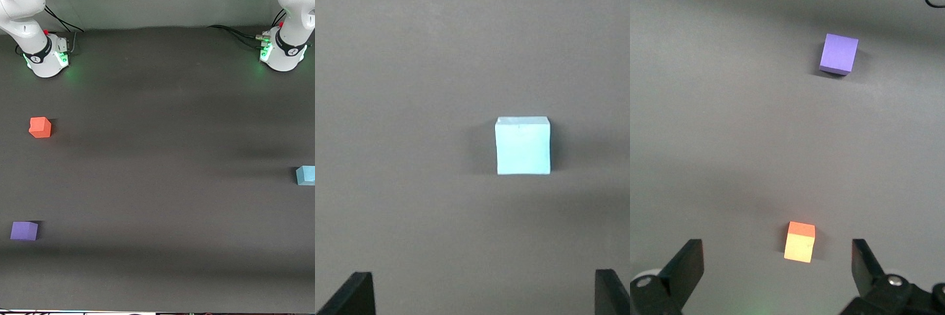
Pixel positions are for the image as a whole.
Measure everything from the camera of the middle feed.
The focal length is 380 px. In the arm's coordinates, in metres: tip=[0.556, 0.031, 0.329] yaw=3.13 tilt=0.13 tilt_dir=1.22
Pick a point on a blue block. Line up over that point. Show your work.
Blue block: at (523, 145)
Going straight down, the gripper lands at: (511, 156)
Gap right in the image ≈ 0.014 m
Gap up in the image ≈ 0.012 m
Image right, in the arm's axes = (cos(yaw), sin(yaw)) = (cos(3.13), sin(3.13)) = (-1.000, 0.012)
Image up, in the arm's axes = (-sin(yaw), cos(yaw)) = (-0.012, -1.000)
Move = gap right · image right + gap up · image up = 0.014 · (-1.000, 0.012) + 0.012 · (-0.012, -1.000) = (-0.014, -0.012) m
Goal = tip + move = (0.556, 0.031) + (-0.014, -0.012) = (0.542, 0.019) m
Distance to move = √((-0.014)² + (-0.012)²) = 0.018 m
Lined up before the move (within 0.02 m)? 0.018 < 0.02, so yes
